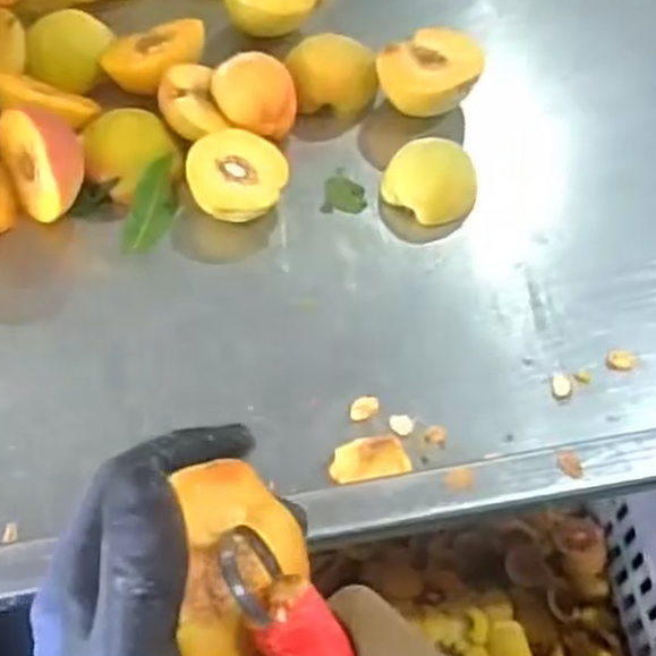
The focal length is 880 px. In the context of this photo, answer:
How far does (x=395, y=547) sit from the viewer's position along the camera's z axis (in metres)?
0.661

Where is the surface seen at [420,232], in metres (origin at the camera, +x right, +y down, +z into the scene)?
(0.053, -0.055, 0.518)

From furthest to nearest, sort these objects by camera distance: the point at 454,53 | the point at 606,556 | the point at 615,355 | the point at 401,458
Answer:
the point at 606,556
the point at 454,53
the point at 615,355
the point at 401,458

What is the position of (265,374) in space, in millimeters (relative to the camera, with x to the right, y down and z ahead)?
(-32, 24, 457)

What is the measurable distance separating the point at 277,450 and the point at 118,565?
190 mm

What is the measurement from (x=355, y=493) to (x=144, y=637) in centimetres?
14.3

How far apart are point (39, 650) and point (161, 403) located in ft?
0.619

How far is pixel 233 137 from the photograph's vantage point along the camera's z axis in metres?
0.510

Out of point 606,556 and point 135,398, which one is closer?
point 135,398

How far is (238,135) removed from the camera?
0.512 m

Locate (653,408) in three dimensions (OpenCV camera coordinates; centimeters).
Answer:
(16.1, 4.0, 44.8)

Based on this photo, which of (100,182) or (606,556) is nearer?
(100,182)

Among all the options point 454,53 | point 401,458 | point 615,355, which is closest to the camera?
point 401,458

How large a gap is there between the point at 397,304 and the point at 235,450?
0.211 m

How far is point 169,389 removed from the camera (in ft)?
1.476

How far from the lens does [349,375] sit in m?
0.463

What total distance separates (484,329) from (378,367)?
0.200ft

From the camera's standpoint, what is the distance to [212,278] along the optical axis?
1.611ft

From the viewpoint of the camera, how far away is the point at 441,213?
0.514 m

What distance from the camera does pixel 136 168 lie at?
1.670ft

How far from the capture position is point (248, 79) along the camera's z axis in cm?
53.4

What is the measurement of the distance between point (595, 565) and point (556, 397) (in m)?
0.233

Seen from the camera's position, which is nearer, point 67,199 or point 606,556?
point 67,199
